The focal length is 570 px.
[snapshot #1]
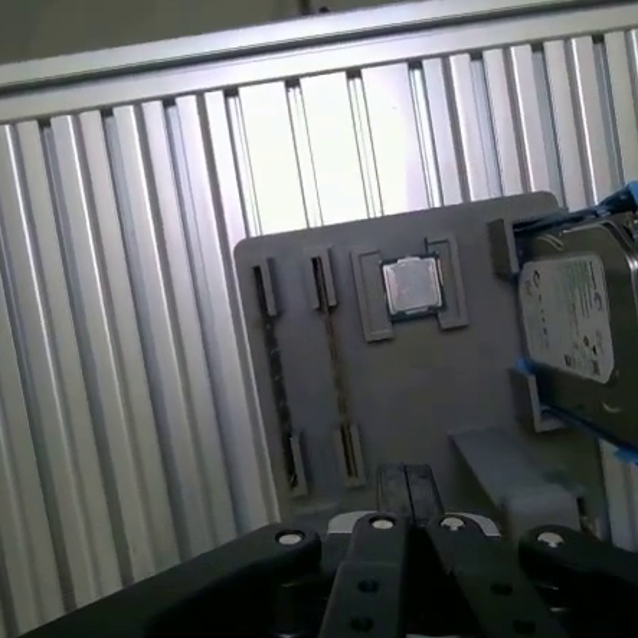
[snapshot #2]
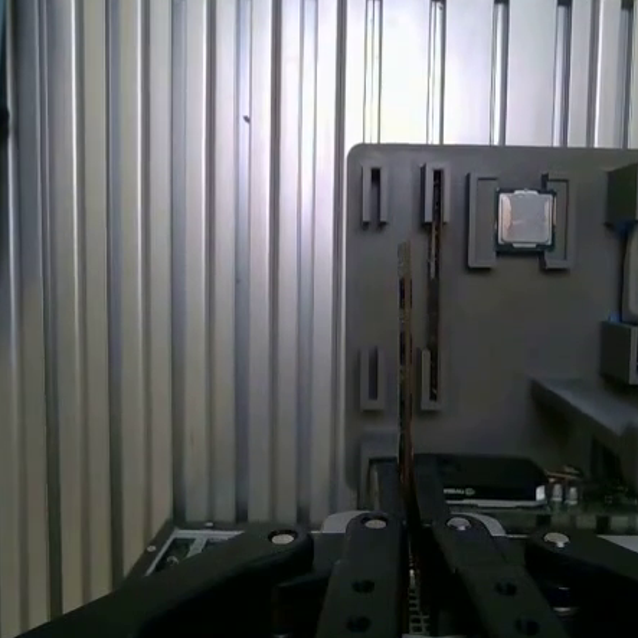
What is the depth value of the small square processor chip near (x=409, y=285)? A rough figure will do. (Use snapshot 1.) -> 35cm from the camera.
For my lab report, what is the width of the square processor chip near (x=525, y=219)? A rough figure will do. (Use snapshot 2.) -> Looks like 3cm.
